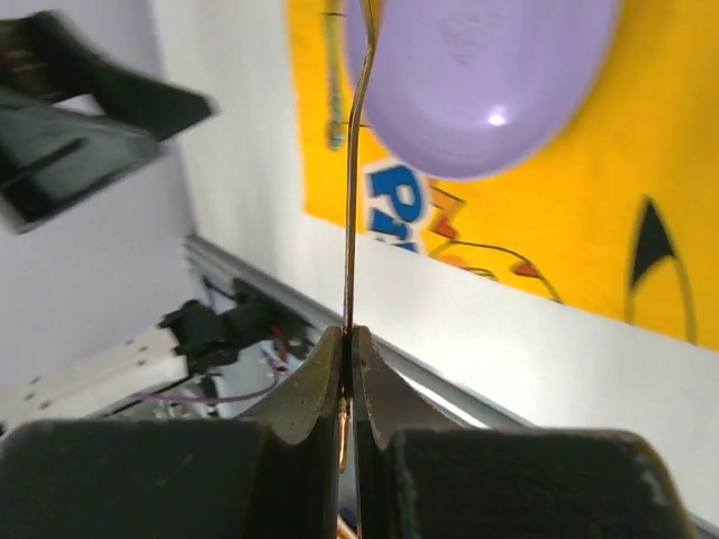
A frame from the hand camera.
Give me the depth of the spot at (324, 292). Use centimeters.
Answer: 53.9
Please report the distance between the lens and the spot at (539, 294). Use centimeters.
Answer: 31.3
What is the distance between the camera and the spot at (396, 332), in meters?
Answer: 0.457
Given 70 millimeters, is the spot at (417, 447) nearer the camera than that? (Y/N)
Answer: Y
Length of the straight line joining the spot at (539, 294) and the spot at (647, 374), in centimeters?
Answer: 8.2
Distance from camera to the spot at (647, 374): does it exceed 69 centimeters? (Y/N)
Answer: N
